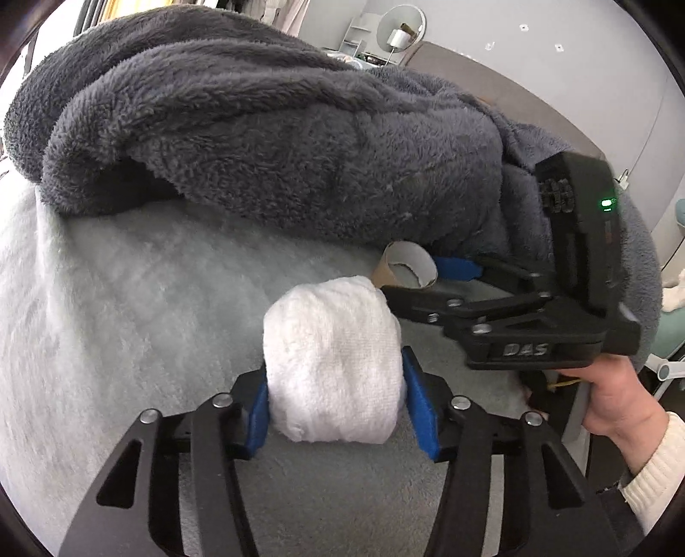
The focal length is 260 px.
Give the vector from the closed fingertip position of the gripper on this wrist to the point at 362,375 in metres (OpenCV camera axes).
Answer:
(0.008, -0.002, -0.038)

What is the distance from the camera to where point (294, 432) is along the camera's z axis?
85 millimetres

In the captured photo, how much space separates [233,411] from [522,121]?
191.3 cm

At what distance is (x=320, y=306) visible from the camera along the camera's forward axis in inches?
4.02

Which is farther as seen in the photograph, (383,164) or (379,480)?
(383,164)

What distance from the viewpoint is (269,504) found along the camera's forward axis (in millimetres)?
68

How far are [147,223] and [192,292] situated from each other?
73 millimetres

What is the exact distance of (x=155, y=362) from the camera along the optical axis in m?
0.09

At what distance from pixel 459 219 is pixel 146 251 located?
0.717ft

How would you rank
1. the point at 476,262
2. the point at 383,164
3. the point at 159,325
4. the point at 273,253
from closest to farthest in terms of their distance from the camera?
the point at 159,325 → the point at 383,164 → the point at 273,253 → the point at 476,262

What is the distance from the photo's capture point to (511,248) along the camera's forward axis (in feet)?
0.81

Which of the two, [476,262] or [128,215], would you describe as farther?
[476,262]

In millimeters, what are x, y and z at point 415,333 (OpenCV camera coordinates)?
(47, 31, 161)

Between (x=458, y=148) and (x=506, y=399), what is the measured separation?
0.18m

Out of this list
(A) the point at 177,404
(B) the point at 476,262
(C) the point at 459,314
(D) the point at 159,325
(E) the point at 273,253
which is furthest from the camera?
(B) the point at 476,262

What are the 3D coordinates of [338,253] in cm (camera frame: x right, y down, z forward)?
(-0.1, -2.2, 18.9)

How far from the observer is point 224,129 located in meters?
0.10

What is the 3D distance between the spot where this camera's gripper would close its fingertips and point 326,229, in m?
0.08

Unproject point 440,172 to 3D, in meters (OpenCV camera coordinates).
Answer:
(0.067, -0.075, 0.157)

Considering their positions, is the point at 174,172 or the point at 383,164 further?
the point at 383,164

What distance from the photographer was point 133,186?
0.11 meters

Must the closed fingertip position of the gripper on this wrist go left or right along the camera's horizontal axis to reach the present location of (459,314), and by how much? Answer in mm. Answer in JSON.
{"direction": "right", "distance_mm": 60}

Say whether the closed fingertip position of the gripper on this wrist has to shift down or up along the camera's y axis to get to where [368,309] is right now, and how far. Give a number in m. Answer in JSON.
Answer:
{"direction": "up", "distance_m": 0.024}

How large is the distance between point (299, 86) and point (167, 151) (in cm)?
7.6

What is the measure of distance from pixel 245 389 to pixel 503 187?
0.32 m

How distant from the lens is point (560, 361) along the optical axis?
3.46 inches

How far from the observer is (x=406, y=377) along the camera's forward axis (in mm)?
98
